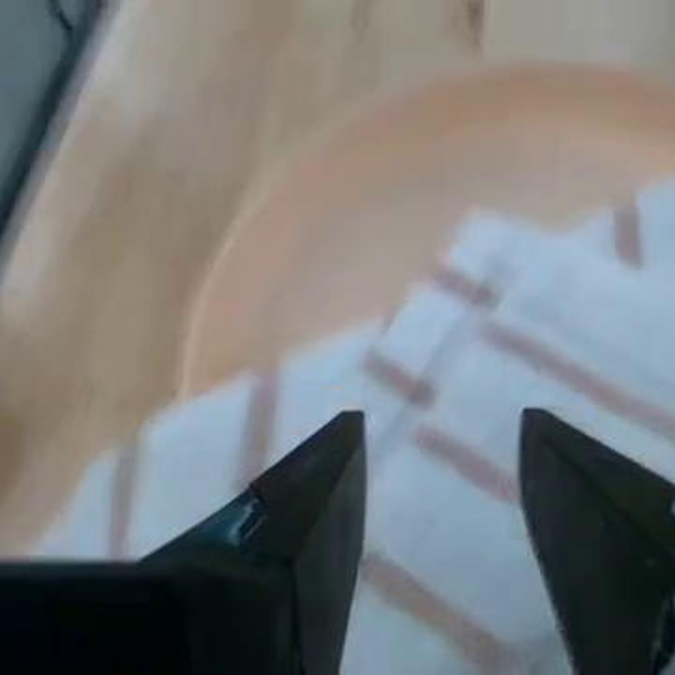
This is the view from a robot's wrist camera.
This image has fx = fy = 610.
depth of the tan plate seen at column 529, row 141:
224mm.
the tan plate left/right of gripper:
Right.
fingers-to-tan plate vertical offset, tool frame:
Up: 43mm.
